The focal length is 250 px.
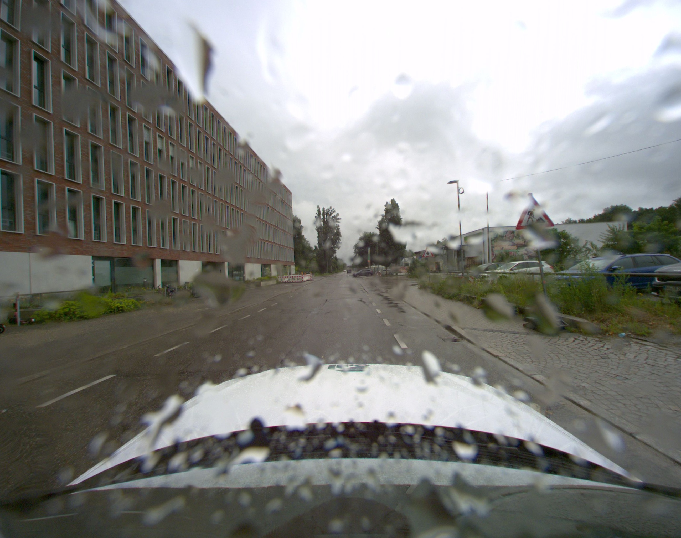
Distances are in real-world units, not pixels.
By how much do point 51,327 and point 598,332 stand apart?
1588cm

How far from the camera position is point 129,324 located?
29.9 feet

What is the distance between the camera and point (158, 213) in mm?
21537

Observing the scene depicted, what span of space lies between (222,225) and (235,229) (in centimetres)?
327

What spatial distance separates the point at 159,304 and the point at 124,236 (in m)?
7.91

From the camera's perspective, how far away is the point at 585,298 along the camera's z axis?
5.99 m

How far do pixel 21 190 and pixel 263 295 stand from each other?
44.9 feet

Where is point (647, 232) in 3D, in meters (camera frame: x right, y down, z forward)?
(30.18, -3.42, 25.42)

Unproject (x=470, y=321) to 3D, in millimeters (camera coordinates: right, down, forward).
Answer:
(3465, 1472, 7050)

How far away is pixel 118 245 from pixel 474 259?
1944 inches

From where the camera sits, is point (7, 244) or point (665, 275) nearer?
point (665, 275)

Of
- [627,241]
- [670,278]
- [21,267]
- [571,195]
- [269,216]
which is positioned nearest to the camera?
[571,195]

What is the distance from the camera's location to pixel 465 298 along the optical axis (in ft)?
33.3

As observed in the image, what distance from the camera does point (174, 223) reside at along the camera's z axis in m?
23.6

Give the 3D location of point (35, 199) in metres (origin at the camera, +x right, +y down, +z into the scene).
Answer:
(-16.17, -3.48, 13.30)

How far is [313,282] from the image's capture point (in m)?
45.8

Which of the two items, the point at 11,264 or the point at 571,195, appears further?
the point at 11,264

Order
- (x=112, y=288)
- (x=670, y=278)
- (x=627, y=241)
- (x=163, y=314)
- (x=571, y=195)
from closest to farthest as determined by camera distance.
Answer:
(x=571, y=195)
(x=670, y=278)
(x=163, y=314)
(x=112, y=288)
(x=627, y=241)

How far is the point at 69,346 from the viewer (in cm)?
640

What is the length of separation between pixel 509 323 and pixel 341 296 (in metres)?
10.4

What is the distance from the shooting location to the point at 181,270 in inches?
943

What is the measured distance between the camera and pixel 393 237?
46.7 meters

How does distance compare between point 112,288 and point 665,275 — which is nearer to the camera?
point 665,275
